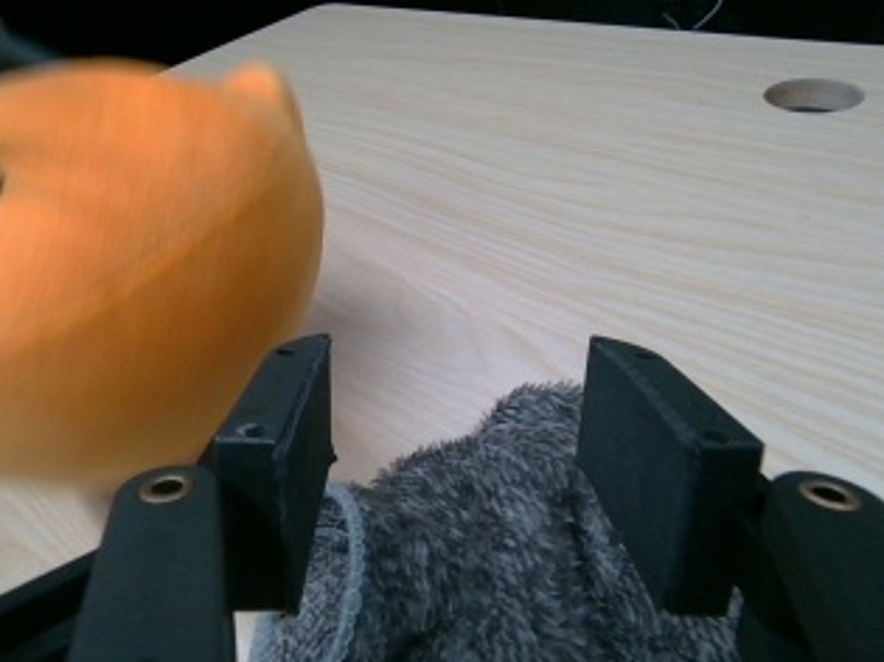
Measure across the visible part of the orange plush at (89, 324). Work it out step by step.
Actual span ≈ 11.9 cm
Edges: (83, 489), (100, 60)
Span in the image = √((100 − 83)² + (489 − 60)²) = 429 px
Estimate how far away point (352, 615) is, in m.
0.135
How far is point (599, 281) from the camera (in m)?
0.263
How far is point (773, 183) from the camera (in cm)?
29.4
